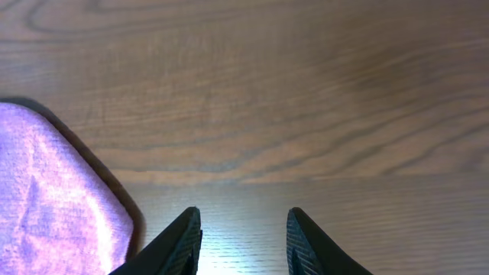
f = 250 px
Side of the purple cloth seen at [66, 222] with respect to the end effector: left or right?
The purple cloth seen at [66, 222] lies to the gripper's left.
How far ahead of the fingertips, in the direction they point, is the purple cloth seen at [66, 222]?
Measured along the approach axis, the fingertips are short of the purple cloth seen at [66, 222] by 6.0 in.
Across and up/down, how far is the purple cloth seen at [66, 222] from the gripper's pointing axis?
In the gripper frame, pointing the fingers straight at the purple cloth seen at [66, 222] calls for a shift of 8.4 in left and 5.8 in down.
